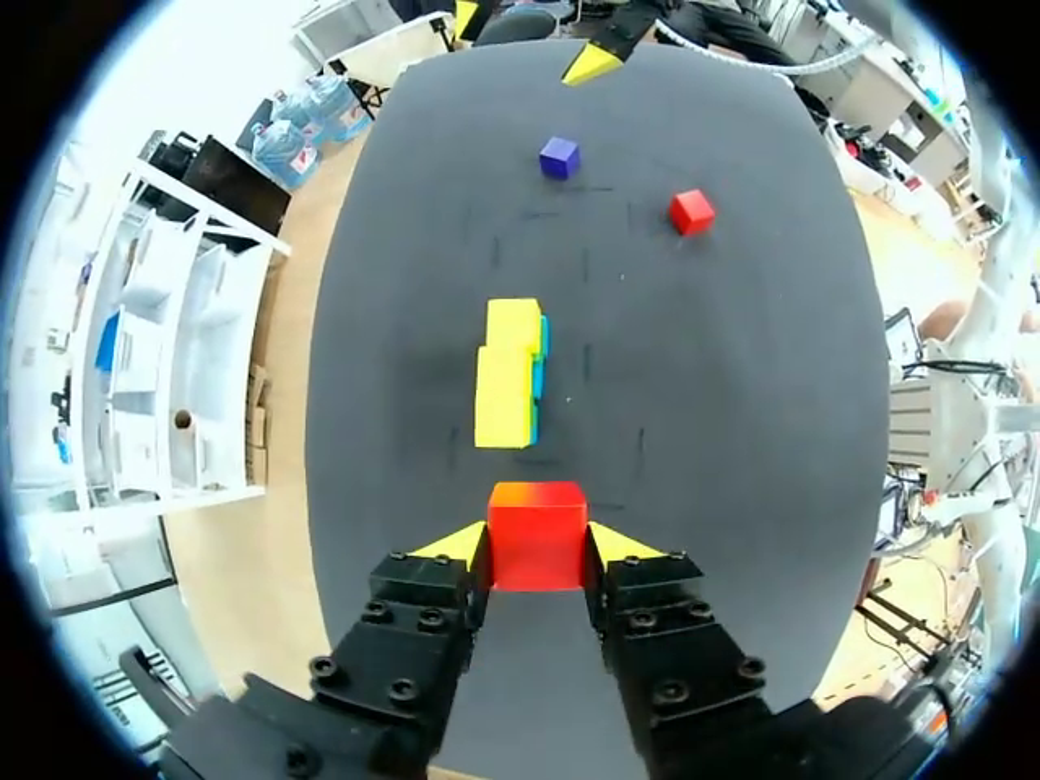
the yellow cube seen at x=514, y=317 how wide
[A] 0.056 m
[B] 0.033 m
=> B
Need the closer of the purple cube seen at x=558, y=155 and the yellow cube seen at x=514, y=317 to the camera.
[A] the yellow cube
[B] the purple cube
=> A
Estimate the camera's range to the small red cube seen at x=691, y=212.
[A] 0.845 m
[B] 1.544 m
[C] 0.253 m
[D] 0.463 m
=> C
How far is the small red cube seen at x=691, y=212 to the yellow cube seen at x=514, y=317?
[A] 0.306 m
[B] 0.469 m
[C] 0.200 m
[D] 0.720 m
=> C
